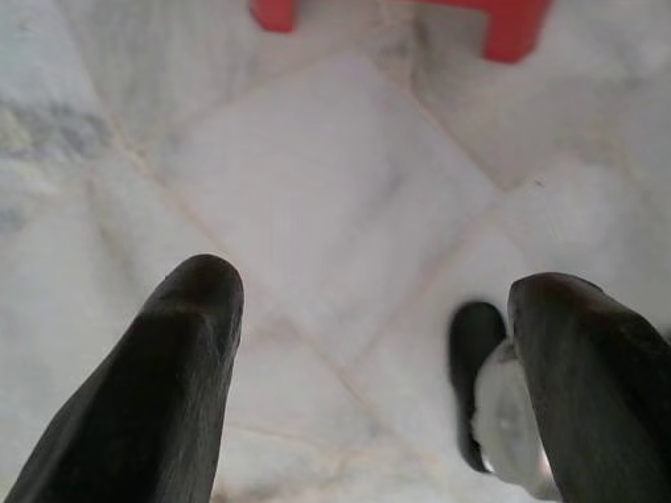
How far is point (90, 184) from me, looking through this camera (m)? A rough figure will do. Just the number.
0.66

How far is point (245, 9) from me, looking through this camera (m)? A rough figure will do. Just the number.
0.65

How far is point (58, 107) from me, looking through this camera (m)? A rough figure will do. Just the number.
0.67

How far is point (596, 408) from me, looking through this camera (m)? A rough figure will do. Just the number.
0.07

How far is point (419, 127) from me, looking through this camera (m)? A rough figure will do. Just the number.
0.63

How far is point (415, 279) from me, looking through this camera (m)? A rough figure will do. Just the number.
0.62

